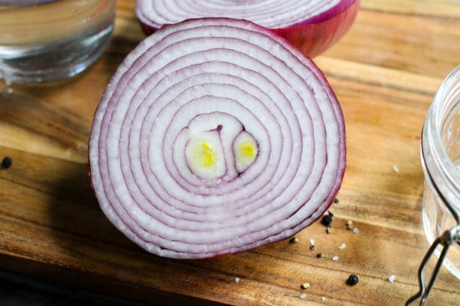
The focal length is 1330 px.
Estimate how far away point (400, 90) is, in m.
0.519
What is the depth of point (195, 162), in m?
0.460
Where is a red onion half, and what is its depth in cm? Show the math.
Position in the image: (215, 140)
Edges: (91, 169), (341, 110)
Size in pixels = sqrt((341 - 91)^2 + (169 - 110)^2) = 257 px
Real size: about 8.9 cm
Depth = focal length * real size / size in pixels = 1330 * 8.9 / 257 = 46.1 cm
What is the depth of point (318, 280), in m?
0.465
